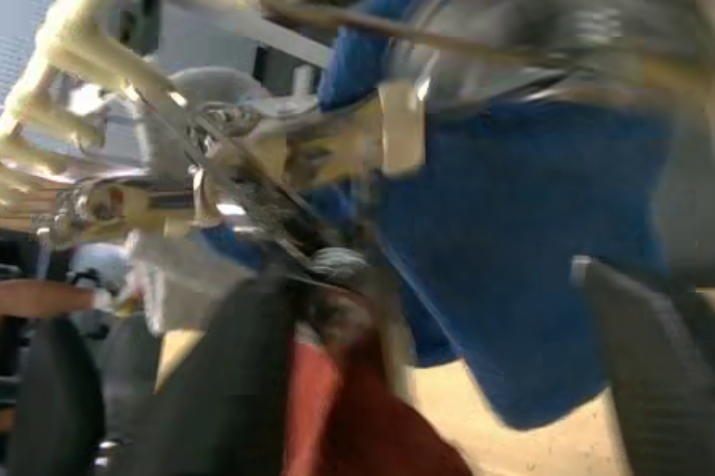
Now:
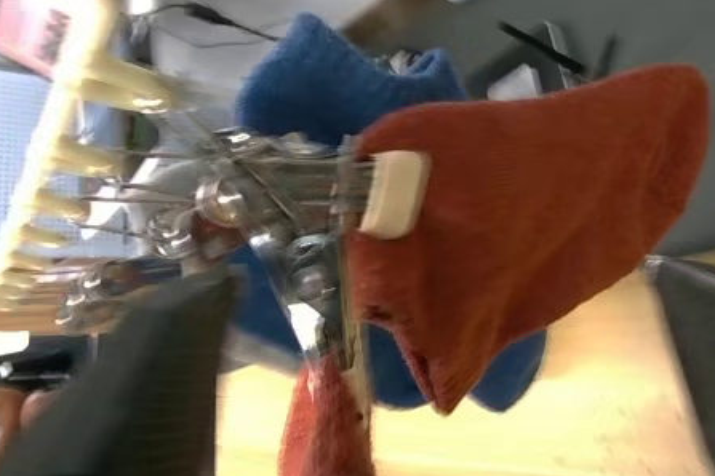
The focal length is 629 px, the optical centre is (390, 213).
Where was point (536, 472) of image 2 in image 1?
[509, 469]
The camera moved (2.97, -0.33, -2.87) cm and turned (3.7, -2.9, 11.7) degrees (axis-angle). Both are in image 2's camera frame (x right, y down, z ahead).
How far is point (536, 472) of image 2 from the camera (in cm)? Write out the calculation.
Match in image 1: (509, 469)
Lens distortion: small
With the camera's turn undone = (509, 469) rotated by (-3.7, 2.9, -11.7) degrees = (602, 487)
Parallax in x = 602 − 536 = 66 px
Pixels from centre = 602 − 390 = 212 px
Depth = (focal length × move right − pixels from centre × move ahead) / parallax = (629 × 2.97 − 212 × (-2.87)) / 66 = (1868.13 − (-608.44)) / 66 = 2476.57 / 66 = 37.5 cm
